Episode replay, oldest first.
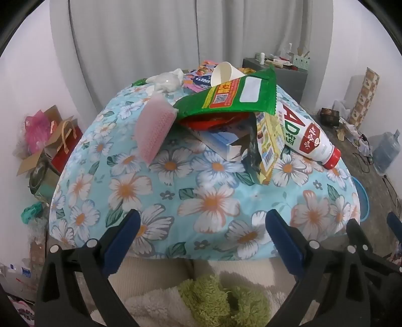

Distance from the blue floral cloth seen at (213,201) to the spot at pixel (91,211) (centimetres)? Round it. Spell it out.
eighteen centimetres
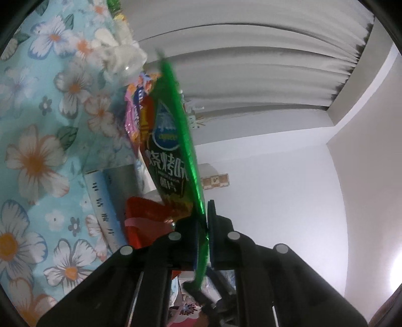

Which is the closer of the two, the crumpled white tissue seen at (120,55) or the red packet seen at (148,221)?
the red packet
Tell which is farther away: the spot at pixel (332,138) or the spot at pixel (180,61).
the spot at pixel (332,138)
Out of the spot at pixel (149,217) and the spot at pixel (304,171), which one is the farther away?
the spot at pixel (304,171)
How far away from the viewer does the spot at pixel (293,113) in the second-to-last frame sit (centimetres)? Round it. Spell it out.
twenty centimetres
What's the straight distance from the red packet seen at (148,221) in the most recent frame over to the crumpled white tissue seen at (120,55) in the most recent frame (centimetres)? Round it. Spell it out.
twenty-nine centimetres
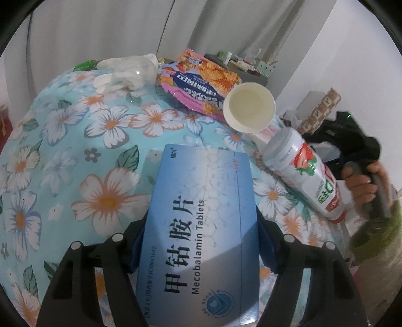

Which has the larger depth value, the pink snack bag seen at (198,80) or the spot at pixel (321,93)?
the spot at pixel (321,93)
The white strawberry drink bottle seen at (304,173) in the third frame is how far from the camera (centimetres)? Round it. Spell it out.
sixteen centimetres
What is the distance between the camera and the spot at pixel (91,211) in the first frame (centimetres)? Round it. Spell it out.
eighteen centimetres
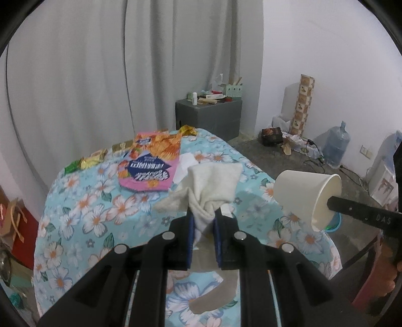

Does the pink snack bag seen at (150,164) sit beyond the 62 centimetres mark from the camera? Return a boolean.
false
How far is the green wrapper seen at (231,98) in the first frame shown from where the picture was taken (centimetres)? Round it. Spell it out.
sixteen centimetres
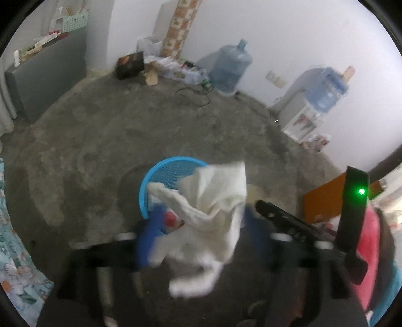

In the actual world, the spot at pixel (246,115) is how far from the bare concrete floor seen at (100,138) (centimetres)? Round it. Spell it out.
ninety-five centimetres
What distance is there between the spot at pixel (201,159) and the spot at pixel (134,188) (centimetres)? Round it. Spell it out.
thirty-two centimetres
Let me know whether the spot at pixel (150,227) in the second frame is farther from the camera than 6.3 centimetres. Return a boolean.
true
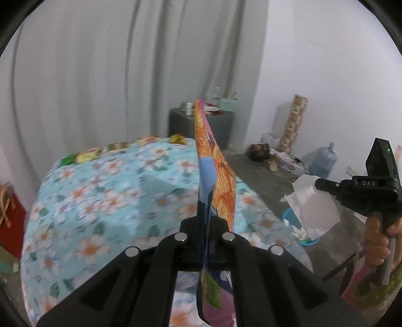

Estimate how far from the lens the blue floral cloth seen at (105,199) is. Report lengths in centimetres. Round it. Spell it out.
twenty-nine centimetres
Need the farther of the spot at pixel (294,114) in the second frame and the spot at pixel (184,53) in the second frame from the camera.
the spot at pixel (294,114) in the second frame
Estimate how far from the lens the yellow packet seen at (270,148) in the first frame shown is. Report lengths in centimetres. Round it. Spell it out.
eighteen centimetres
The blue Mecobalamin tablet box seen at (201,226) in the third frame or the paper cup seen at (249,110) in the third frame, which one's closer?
the blue Mecobalamin tablet box
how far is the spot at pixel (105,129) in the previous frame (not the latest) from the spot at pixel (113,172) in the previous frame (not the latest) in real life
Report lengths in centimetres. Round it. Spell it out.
twenty-four centimetres
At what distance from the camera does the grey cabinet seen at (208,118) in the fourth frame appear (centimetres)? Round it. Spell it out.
one hundred seventeen centimetres
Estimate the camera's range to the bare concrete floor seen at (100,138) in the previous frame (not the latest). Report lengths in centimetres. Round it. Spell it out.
fifty-eight centimetres
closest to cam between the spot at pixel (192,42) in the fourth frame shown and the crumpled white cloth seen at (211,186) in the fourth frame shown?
the crumpled white cloth seen at (211,186) in the fourth frame shown
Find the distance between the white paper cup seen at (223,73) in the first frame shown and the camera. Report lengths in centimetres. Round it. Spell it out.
thirty-one centimetres
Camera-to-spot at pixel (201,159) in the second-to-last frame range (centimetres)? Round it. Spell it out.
seventy-one centimetres
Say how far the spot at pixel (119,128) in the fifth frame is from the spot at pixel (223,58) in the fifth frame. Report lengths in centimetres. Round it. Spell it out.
eighty-six centimetres
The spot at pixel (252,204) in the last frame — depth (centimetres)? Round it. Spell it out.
thirty-four centimetres
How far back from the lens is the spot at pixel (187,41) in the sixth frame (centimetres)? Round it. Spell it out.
ninety-nine centimetres
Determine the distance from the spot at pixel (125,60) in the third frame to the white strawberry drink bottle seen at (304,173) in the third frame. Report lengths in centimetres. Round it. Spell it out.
thirty-two centimetres
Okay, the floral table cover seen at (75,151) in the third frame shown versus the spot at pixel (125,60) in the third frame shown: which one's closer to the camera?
the floral table cover seen at (75,151) in the third frame shown
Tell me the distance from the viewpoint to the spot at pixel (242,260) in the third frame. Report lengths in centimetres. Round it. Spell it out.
eight centimetres
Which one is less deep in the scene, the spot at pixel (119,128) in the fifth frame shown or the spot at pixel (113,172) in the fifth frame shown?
the spot at pixel (113,172) in the fifth frame shown
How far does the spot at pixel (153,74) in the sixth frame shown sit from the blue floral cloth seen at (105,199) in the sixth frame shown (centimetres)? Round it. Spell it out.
one hundred five centimetres
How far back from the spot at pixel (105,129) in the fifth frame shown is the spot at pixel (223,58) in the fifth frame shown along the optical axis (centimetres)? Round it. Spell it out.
thirty centimetres
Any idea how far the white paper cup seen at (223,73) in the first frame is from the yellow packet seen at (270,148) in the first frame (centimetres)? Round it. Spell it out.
twenty-four centimetres
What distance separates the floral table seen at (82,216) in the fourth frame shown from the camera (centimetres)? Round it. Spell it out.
twenty-three centimetres
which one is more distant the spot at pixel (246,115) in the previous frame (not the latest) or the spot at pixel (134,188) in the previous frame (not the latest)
the spot at pixel (246,115) in the previous frame (not the latest)
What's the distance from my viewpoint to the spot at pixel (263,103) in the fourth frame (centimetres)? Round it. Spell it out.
one hundred thirty-eight centimetres
